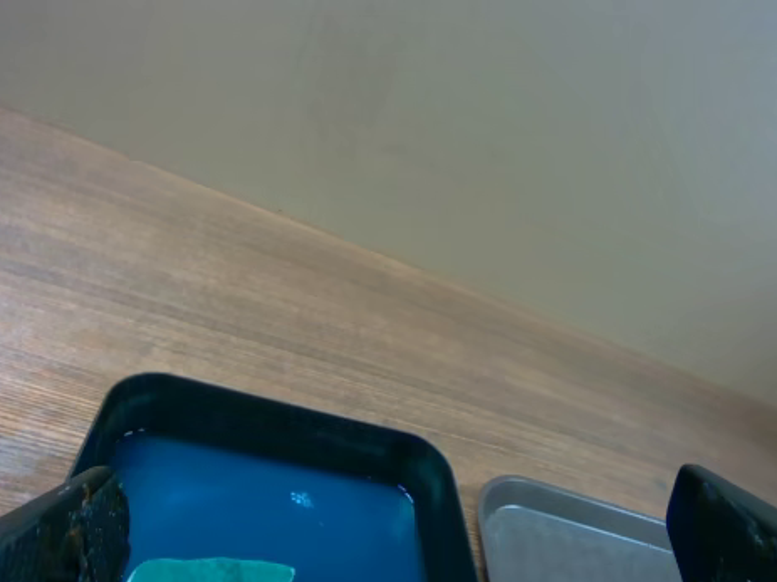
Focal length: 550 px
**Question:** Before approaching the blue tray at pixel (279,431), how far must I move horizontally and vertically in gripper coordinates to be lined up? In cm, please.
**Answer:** left 6.7 cm; down 12.8 cm

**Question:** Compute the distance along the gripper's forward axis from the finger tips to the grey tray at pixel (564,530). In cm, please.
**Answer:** 19.6 cm

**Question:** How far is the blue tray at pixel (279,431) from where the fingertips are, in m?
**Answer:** 0.225 m

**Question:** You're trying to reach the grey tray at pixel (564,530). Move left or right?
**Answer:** right

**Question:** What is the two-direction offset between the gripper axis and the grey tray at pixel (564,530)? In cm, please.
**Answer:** right 11.5 cm; down 23.3 cm

